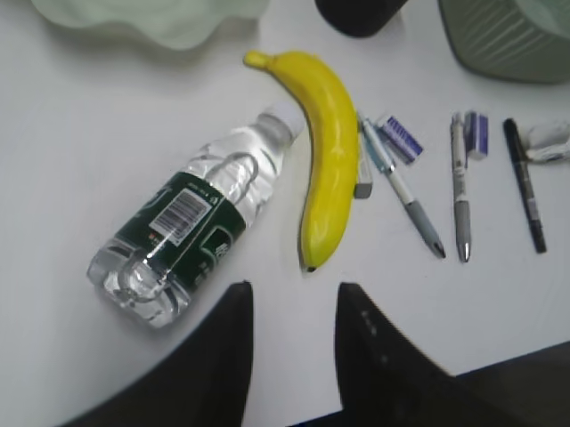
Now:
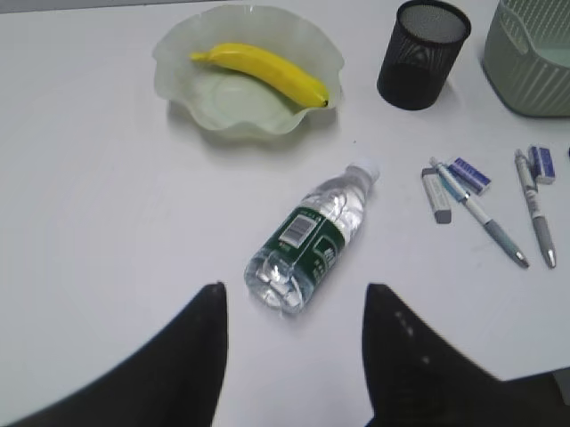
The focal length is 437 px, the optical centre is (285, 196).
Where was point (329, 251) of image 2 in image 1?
[223, 247]
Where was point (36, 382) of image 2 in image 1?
out of view
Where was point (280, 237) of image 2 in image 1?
[151, 224]
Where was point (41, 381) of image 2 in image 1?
out of view
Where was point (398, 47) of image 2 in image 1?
out of view
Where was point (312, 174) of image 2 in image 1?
[211, 110]
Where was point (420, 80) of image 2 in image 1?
[372, 0]
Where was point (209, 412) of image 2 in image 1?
on the gripper
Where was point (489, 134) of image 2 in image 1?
[430, 87]
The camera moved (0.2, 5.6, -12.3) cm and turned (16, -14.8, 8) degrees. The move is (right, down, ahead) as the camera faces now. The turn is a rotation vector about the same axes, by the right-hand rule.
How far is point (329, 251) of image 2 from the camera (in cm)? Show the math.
In image 1: (223, 247)
Lens distortion: small
Corrected for the turn = (223, 247) rotated by (-16, 14.8, -8) degrees = (354, 379)
Parallax in y = 379 − 251 = 128 px
Pixels from centre = 379 − 196 = 183 px
Depth = (focal length × move down − pixels from centre × move ahead) / parallax = (437 × 5.6 − 183 × (-12.3)) / 128 = (2447.2 − (-2250.9)) / 128 = 4698.1 / 128 = 36.7 cm
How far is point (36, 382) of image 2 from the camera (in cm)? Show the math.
In image 1: out of view, so can't triangulate
Depth by eye ≈ 34.7 cm
